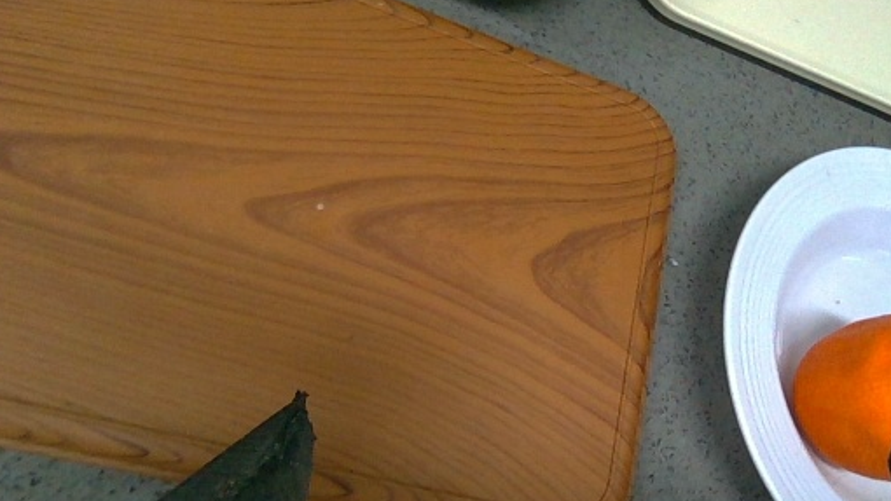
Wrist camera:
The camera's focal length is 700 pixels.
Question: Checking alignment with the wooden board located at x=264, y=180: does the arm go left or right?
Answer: left

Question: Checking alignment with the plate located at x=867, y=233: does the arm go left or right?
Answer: right

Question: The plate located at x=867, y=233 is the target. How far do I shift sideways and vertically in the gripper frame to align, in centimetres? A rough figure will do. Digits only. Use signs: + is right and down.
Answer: (16, 8)

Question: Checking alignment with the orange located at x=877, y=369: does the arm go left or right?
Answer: right

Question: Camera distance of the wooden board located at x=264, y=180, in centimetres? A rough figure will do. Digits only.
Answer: 27

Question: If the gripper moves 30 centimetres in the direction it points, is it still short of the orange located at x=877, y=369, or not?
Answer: nope

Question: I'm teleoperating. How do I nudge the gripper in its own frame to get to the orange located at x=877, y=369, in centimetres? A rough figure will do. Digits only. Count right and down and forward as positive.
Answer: (13, 10, 15)

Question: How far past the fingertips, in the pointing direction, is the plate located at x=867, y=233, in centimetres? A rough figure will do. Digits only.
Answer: 25

